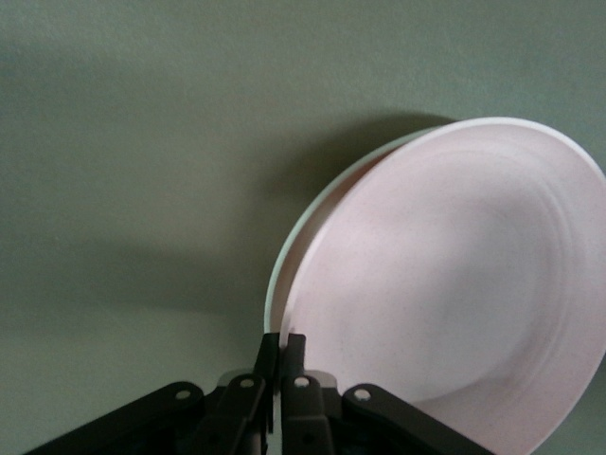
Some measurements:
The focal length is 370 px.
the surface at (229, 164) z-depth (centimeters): 18.1
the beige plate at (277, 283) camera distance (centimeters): 17.9
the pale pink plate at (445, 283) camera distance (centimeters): 20.3
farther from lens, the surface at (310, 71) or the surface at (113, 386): surface at (113, 386)
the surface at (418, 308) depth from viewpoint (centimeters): 20.4
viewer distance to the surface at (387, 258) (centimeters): 18.8
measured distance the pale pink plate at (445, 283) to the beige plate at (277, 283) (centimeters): 9.4
